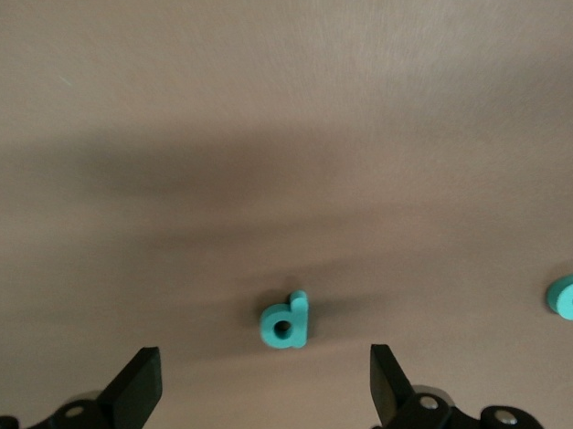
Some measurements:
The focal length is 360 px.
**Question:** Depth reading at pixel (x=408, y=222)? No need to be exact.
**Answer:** ~0.18 m

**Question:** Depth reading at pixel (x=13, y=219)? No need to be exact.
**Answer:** ~0.17 m

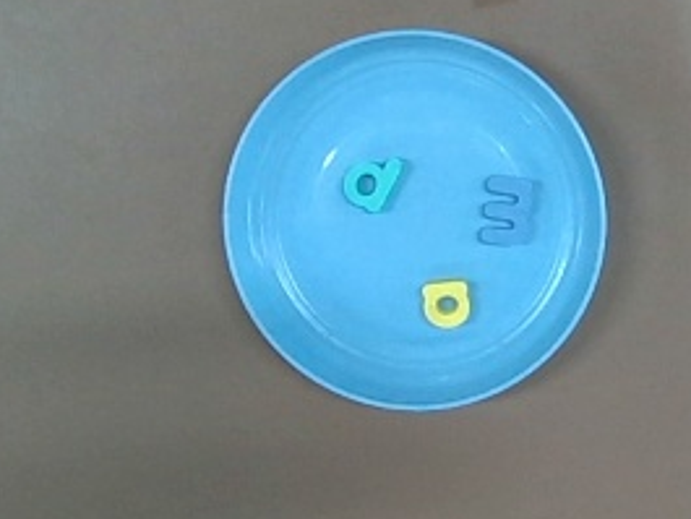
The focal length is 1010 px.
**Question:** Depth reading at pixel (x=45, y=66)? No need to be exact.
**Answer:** ~0.58 m

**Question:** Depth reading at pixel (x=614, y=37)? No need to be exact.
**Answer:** ~0.52 m

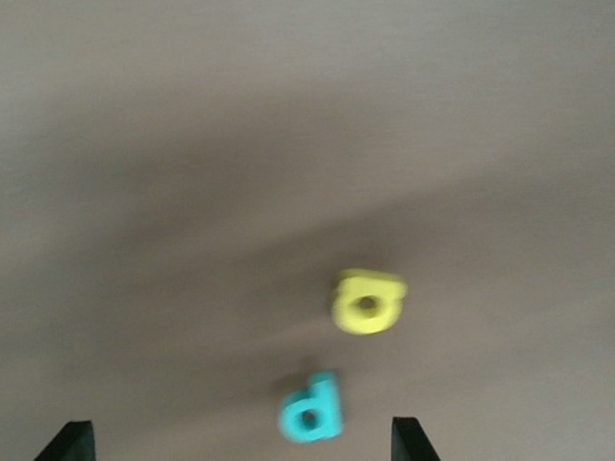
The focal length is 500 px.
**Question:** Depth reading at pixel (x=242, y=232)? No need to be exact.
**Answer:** ~0.20 m

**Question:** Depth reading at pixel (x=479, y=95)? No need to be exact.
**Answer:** ~0.19 m

